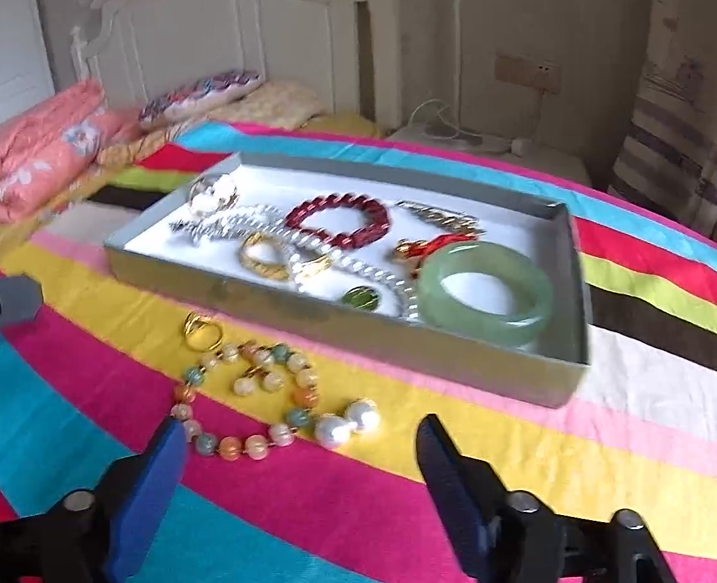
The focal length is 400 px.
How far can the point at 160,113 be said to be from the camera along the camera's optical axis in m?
0.862

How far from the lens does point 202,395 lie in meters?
0.168

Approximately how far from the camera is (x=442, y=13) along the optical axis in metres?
0.838

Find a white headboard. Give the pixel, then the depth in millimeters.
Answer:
(233, 16), 994 millimeters

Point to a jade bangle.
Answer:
[487, 291]

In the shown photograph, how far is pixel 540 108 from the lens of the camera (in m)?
0.890

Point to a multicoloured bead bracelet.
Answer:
(248, 396)

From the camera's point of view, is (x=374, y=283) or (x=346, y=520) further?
(x=374, y=283)

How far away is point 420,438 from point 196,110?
99.7cm

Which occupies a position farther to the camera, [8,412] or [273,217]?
[273,217]

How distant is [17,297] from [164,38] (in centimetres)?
149.2

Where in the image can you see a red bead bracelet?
(341,220)

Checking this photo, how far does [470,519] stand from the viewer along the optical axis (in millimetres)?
71

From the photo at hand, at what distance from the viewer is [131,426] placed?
151mm

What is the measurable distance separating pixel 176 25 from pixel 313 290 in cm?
140.3

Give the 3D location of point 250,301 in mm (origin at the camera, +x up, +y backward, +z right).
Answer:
(-5, -193, -54)

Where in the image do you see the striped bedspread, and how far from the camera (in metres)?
[362,541], 0.119 metres

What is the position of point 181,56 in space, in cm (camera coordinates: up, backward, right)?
(87.0, -113.8, -59.5)

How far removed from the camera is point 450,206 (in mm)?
296

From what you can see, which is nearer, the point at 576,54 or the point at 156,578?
the point at 156,578

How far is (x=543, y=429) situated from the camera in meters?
0.156

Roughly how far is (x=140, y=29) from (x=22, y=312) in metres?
1.598
